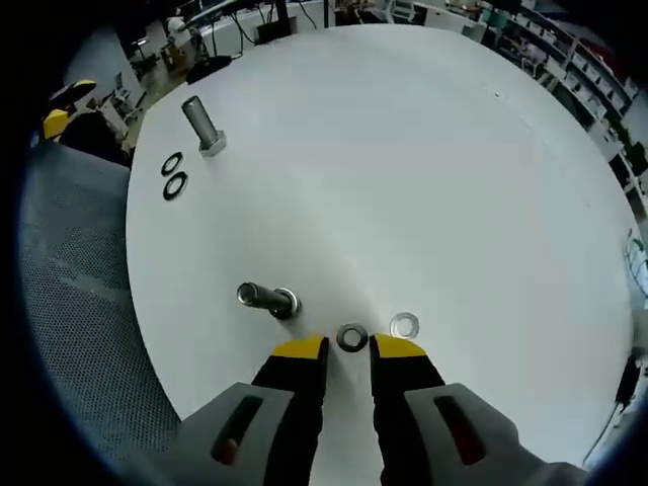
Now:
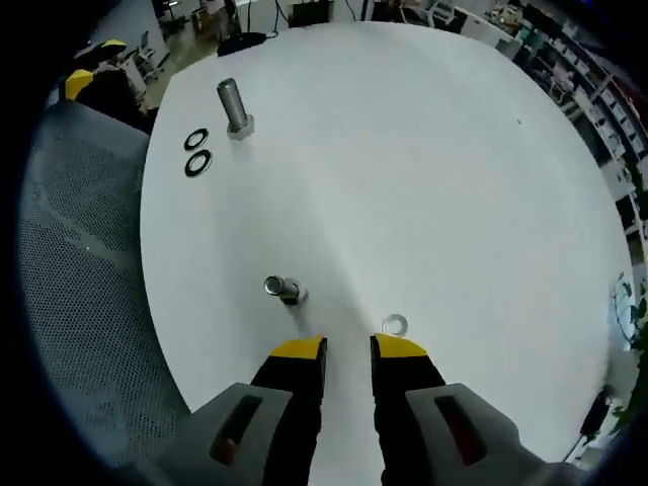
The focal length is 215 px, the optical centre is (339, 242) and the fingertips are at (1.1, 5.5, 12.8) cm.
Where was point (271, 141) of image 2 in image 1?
[248, 155]
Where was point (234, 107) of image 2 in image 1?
[202, 124]
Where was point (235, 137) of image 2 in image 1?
[207, 154]
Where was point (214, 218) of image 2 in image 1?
[195, 237]
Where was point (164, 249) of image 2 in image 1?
[151, 275]
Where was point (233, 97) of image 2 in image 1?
[199, 114]
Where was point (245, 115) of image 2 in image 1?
[215, 131]
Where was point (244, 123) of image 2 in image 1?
[214, 138]
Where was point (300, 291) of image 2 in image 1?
[292, 301]
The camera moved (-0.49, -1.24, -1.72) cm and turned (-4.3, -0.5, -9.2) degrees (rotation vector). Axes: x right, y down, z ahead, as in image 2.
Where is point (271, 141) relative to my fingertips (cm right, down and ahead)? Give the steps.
In image 1: (248, 155)
Lens distortion: too large to triangulate
Depth ≈ 19.7 cm
Right of the camera ≈ -7.0 cm
Down from the camera ≈ -10.5 cm
From the fingertips = (right, down, depth) - fingertips = (-7.0, -10.5, 19.7) - (1.1, 5.5, 12.8) = (-8.1, -16.0, 6.9) cm
Between the fingers? no
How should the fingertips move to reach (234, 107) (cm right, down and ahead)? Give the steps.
In image 1: (202, 124)
Lens distortion: too large to triangulate
Depth ≈ 16.2 cm
Right of the camera ≈ -10.4 cm
Down from the camera ≈ -13.3 cm
From the fingertips = (right, down, depth) - fingertips = (-10.4, -13.3, 16.2) - (1.1, 5.5, 12.8) = (-11.5, -18.8, 3.4) cm
Between the fingers? no
